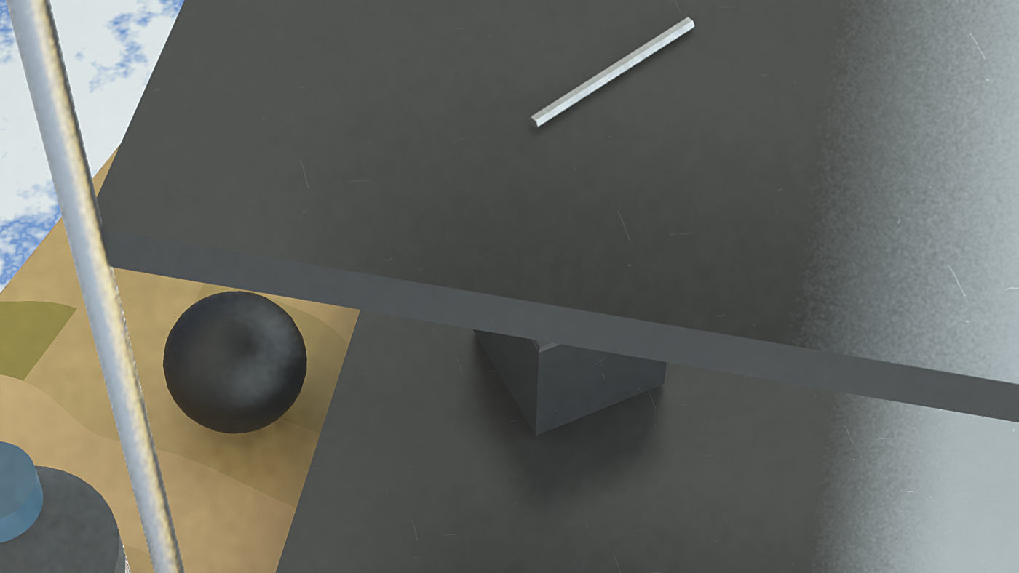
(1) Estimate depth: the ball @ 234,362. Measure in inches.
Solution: 30.3 inches
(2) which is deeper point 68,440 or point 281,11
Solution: Point 68,440
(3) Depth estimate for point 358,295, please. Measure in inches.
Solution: 18.7 inches
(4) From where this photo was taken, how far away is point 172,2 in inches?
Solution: 80.4 inches
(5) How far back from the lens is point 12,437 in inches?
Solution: 31.8 inches
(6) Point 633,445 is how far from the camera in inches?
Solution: 31.1 inches
